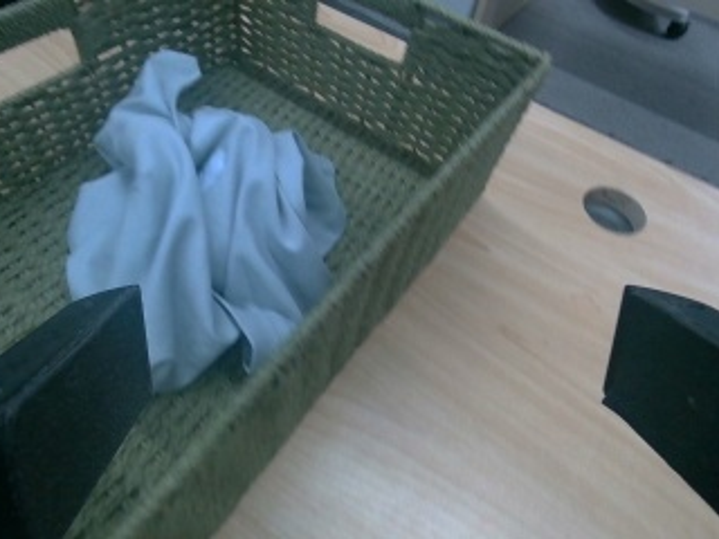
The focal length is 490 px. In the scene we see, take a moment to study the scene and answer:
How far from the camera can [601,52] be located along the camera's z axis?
5.600ft

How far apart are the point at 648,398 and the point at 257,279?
199mm

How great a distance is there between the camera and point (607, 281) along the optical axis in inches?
13.95

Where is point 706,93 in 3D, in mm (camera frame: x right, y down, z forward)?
(1125, -573, 1638)

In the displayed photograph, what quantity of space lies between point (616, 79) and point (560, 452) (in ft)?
5.546

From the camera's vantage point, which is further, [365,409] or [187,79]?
[187,79]

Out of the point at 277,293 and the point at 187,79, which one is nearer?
the point at 277,293

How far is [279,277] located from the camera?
25.9 cm

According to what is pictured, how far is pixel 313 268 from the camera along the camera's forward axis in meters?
0.264

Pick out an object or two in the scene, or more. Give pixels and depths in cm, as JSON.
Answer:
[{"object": "cloth", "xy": [201, 212], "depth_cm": 24.1}, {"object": "worktop", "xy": [486, 371], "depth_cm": 30.3}]

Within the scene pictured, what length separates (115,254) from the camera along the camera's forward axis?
9.24 inches

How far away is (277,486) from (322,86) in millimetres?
307

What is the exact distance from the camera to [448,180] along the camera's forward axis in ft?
0.750

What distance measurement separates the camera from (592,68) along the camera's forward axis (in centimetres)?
164.5

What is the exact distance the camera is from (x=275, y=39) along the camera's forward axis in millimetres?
400

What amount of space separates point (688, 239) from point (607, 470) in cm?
21.0

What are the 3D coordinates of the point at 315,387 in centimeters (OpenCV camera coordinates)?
(-2.3, 6.1, 25.2)

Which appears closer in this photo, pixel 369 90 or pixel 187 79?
pixel 187 79
